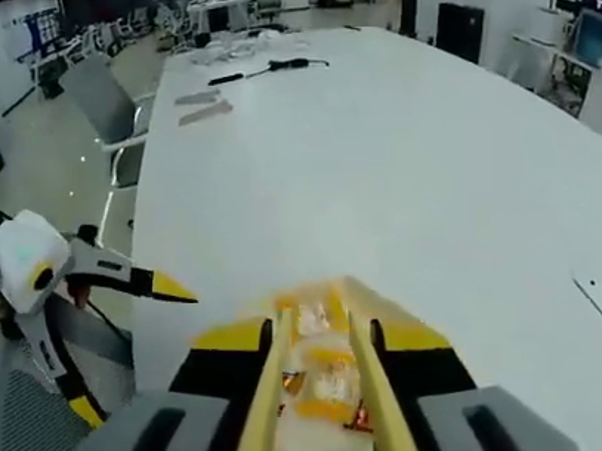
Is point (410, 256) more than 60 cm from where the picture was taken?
no
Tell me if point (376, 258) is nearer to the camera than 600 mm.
yes
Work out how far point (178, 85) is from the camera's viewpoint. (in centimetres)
95.6 cm
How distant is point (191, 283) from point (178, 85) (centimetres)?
84.5 cm
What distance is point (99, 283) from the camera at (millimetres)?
248 mm
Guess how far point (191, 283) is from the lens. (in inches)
15.5 in
